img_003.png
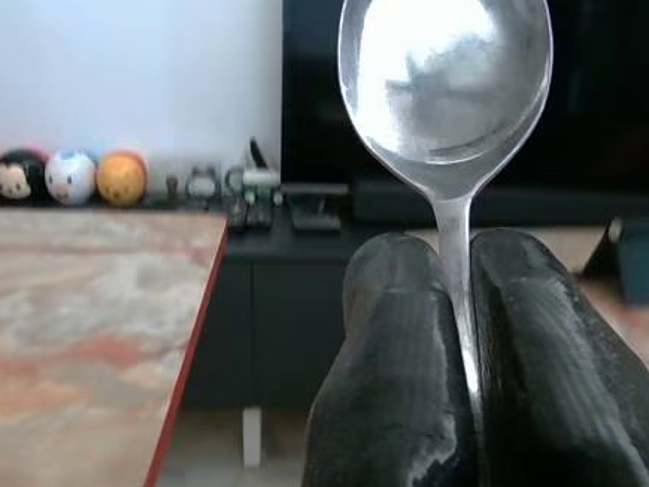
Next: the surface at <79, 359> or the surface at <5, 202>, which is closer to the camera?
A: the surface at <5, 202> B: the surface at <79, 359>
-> B
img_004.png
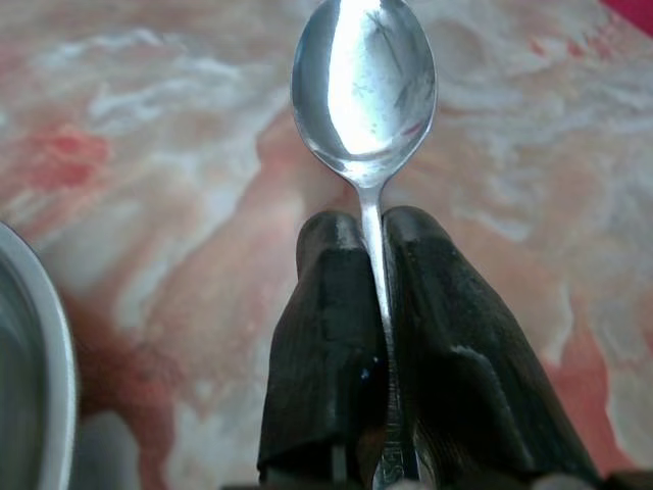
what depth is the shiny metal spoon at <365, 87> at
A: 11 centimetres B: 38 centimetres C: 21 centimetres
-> A
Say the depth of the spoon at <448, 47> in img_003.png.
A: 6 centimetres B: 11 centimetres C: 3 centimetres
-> B
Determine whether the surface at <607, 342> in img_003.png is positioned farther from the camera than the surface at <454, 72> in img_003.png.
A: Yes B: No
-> B
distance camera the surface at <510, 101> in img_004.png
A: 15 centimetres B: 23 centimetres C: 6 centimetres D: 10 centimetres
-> B
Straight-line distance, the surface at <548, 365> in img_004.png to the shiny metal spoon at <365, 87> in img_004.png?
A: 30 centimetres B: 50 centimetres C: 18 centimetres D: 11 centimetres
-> D
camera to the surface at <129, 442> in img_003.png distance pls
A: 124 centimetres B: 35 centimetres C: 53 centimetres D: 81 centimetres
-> B
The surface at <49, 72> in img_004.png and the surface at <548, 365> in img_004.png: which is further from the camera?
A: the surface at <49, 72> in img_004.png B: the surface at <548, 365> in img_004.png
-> A
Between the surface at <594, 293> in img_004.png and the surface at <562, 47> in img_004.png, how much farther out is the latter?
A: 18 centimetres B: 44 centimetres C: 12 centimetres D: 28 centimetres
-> C
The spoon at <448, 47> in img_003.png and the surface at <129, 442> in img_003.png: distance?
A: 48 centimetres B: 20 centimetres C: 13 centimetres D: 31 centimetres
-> D
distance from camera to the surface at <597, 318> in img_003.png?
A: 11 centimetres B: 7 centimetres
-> B
